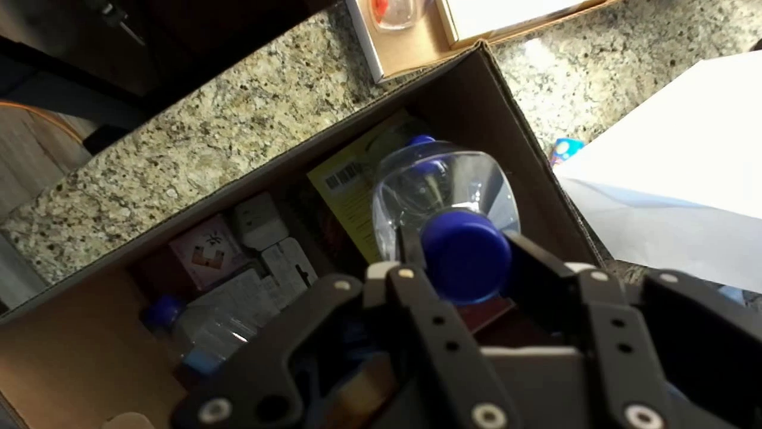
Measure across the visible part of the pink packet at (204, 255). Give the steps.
True size ≈ 5.9 cm
Endpoints: (184, 267), (233, 239)
Size in pixels = sqrt((233 - 184)^2 + (267 - 239)^2) = 56 px
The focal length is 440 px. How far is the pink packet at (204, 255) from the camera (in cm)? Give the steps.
Distance from the camera = focal length * true size / size in pixels = 440 * 5.9 / 56 = 46.4 cm
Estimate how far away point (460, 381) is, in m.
0.077
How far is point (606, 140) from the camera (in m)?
0.533
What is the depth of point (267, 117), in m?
0.528
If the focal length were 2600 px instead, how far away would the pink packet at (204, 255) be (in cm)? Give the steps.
Distance from the camera = focal length * true size / size in pixels = 2600 * 5.9 / 56 = 273.9 cm
